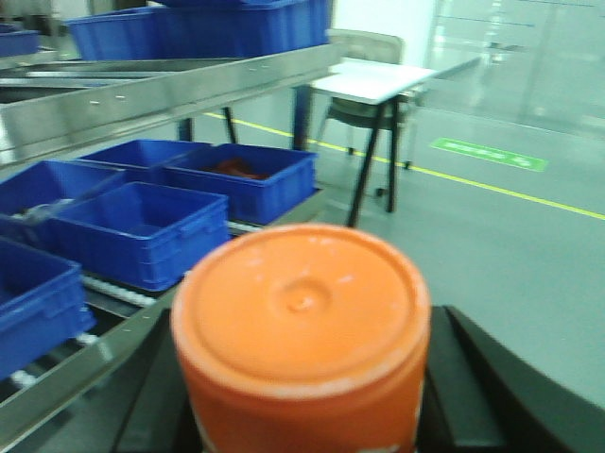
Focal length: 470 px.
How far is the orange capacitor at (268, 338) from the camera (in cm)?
9.0
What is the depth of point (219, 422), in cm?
7.8
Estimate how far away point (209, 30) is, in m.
1.26
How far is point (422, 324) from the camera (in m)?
0.08
